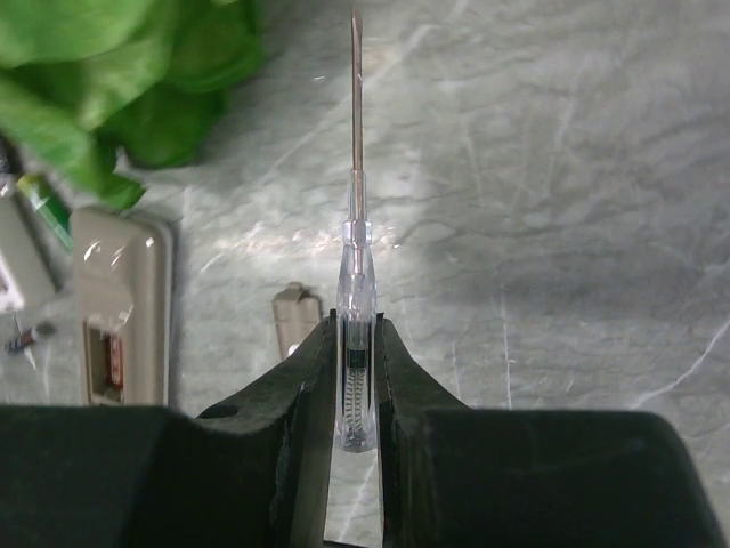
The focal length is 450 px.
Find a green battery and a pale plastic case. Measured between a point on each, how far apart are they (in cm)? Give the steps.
Green battery: at (31, 185), depth ≈ 22.3 cm
Pale plastic case: at (122, 254), depth ≈ 20.4 cm
Gap in the image plane ≈ 6.7 cm
Depth gap = 22.3 - 20.4 = 1.9 cm
Distance = √(gap in the image plane² + depth gap²) = √(6.7² + 1.9²) = 7.0 cm
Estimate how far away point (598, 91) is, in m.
0.15
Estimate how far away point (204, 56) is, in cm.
14.7
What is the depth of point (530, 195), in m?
0.17
